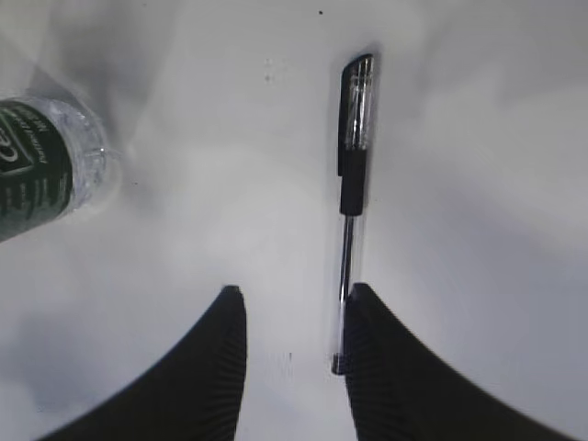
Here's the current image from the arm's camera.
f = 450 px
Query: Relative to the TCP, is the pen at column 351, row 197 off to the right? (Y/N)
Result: Y
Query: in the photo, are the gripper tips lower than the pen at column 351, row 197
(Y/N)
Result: Y.
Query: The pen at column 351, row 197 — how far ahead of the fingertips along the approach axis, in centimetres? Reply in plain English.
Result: Only counting the approach direction, the pen at column 351, row 197 is forward of the fingertip plane by 8.2 cm.
